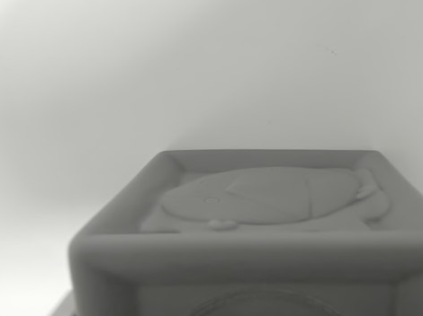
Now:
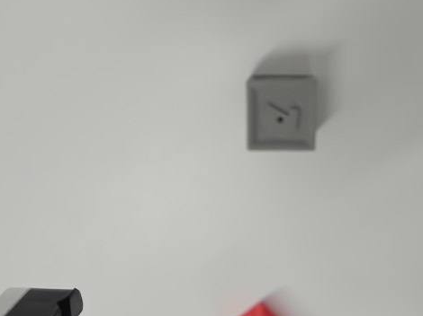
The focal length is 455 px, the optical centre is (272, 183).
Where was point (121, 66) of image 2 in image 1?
out of view
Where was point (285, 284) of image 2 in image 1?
out of view
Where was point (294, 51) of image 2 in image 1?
[317, 66]
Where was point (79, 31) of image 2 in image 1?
out of view
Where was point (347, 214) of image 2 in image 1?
out of view
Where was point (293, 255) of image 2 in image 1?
out of view
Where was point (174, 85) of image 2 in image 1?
out of view
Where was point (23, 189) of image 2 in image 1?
out of view
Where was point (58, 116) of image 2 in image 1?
out of view
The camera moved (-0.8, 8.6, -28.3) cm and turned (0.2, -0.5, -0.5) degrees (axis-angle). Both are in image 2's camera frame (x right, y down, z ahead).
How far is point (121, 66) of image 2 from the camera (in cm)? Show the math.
Same point in image 1: out of view, so can't triangulate
Depth ≈ 39.6 cm
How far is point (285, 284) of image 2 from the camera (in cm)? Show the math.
Same point in image 1: out of view, so can't triangulate
Depth ≈ 45.3 cm
